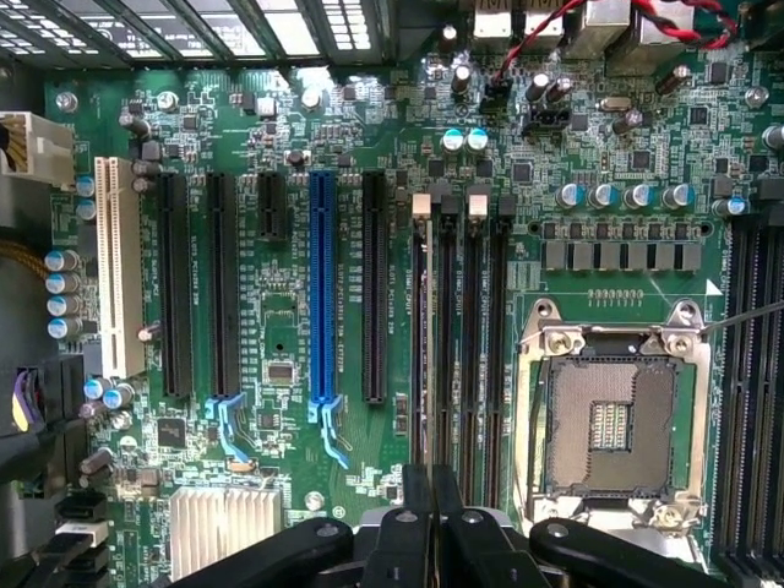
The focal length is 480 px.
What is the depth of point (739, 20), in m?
0.179
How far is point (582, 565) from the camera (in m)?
0.086
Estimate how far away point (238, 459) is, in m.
0.187
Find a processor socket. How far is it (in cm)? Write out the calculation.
Position in the image: (609, 422)
Endpoints: (516, 408), (707, 417)
Size in the image = √((707 - 516)² + (417 - 408)²) = 191 px
Actual size ≈ 7.7 cm
Depth = focal length · actual size / size in the image = 480 · 7.7 / 191 = 19.4 cm
